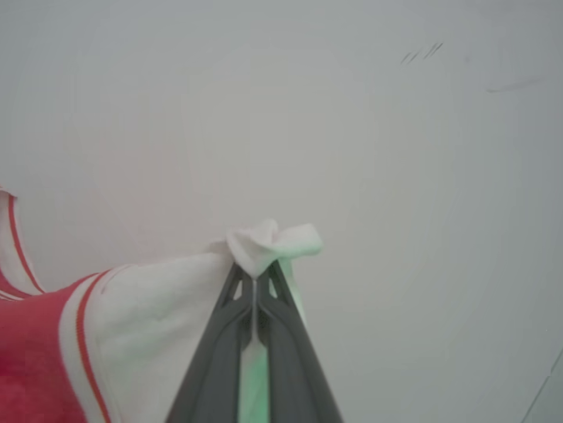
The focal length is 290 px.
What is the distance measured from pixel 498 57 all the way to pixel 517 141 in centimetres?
10.0

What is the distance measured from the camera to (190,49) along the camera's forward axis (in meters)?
0.357

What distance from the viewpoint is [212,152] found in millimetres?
361

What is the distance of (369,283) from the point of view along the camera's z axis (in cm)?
37.7

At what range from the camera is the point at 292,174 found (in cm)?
36.5

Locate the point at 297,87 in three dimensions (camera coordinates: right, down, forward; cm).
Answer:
(1.8, -15.2, 36.1)

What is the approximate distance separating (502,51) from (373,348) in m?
0.386

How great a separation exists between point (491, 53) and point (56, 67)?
53.5 centimetres

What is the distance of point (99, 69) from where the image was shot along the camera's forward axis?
350 millimetres

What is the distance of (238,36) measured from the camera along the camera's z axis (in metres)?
0.360

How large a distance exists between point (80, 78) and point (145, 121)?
0.345ft

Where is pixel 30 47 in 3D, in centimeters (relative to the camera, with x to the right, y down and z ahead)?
(-32.9, -21.7, 34.0)

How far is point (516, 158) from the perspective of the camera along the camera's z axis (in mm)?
362

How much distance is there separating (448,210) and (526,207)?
0.288ft

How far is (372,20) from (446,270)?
31.4cm

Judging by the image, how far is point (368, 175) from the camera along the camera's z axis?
36.5cm

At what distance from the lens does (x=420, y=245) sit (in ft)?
1.216

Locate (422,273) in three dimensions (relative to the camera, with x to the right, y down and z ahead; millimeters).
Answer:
(170, 76, 374)
